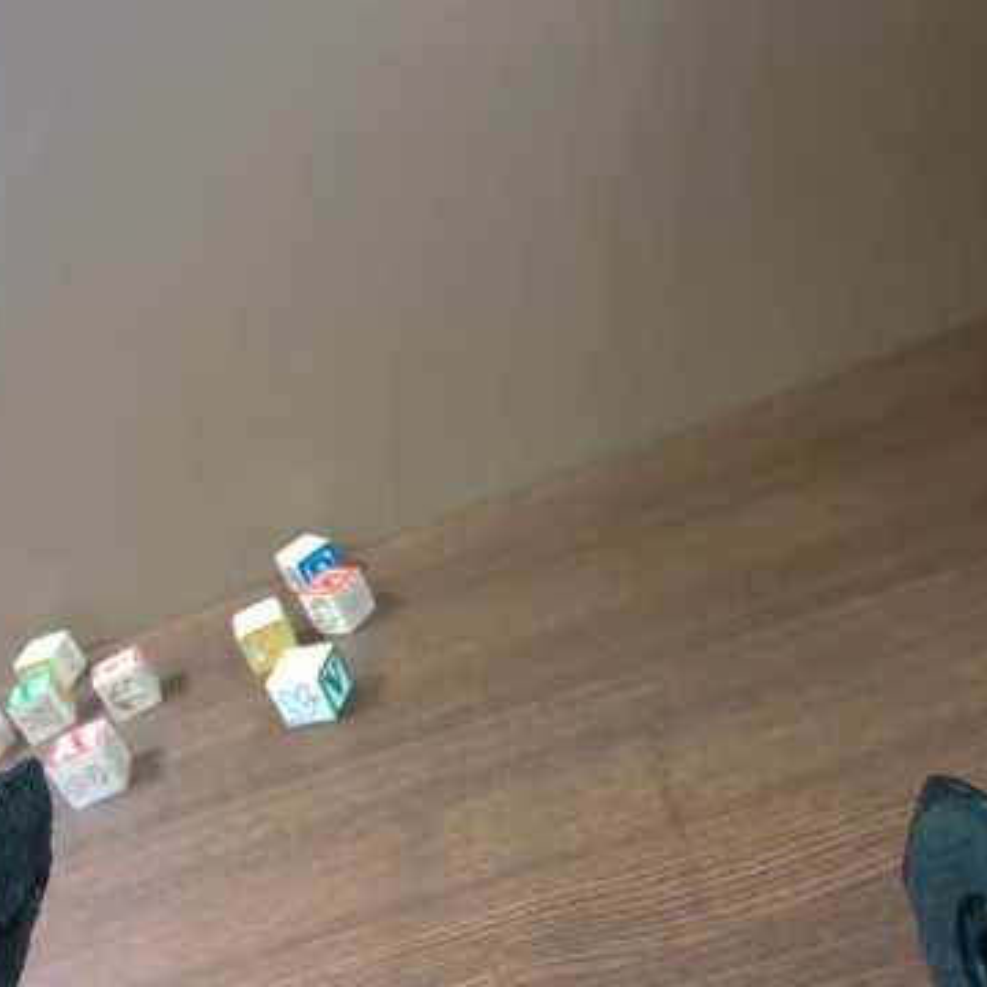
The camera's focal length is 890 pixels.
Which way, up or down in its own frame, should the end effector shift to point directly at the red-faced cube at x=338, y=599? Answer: down
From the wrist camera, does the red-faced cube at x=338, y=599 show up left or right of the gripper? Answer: left
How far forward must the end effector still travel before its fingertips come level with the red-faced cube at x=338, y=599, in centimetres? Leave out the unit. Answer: 38.6
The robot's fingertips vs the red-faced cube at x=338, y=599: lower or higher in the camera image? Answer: lower
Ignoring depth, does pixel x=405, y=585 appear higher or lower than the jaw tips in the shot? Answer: higher
